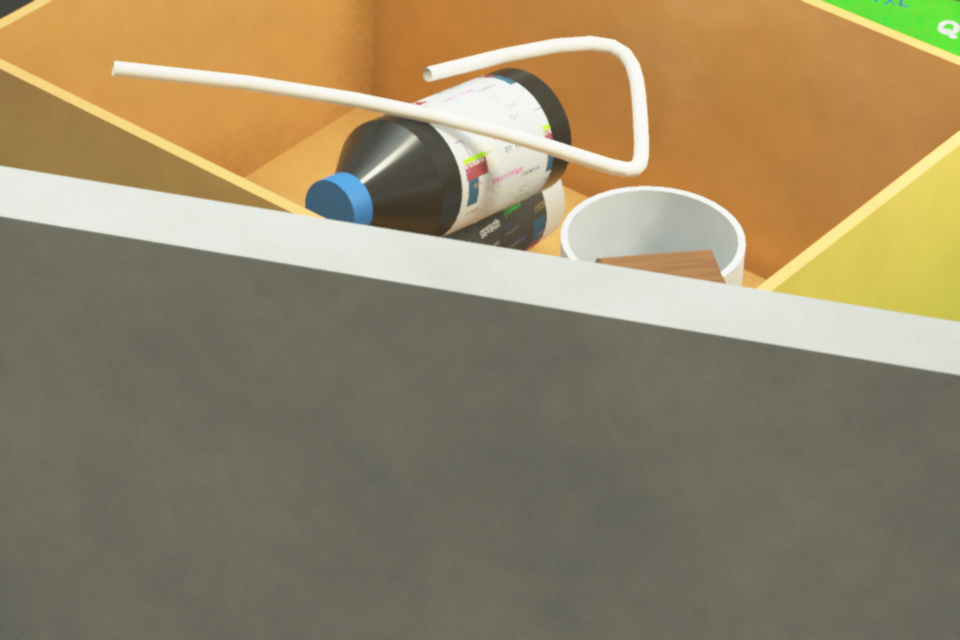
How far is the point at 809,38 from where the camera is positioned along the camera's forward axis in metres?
1.55

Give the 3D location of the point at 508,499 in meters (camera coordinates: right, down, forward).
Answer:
(0.007, 0.043, 0.775)

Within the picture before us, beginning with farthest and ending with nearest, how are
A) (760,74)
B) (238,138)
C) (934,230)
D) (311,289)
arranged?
1. (238,138)
2. (760,74)
3. (934,230)
4. (311,289)

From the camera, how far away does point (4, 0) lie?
119.68 inches

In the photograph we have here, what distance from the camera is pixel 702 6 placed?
1.59m

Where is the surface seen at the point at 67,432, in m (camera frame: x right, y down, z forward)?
(-0.102, 0.028, 0.797)

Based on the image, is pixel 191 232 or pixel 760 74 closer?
pixel 191 232

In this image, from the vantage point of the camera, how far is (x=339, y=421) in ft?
2.54

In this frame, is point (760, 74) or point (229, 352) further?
point (760, 74)

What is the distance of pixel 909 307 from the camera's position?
4.843 feet

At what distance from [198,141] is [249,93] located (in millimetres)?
41

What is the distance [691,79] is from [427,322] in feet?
2.90

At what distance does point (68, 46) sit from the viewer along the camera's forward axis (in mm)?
1553

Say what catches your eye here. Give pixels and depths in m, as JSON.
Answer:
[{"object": "bottle", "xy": [446, 161], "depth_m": 1.500}]

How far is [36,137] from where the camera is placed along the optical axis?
4.879 ft

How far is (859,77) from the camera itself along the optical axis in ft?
5.07

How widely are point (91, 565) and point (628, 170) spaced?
710 mm

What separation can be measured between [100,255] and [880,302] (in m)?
0.74
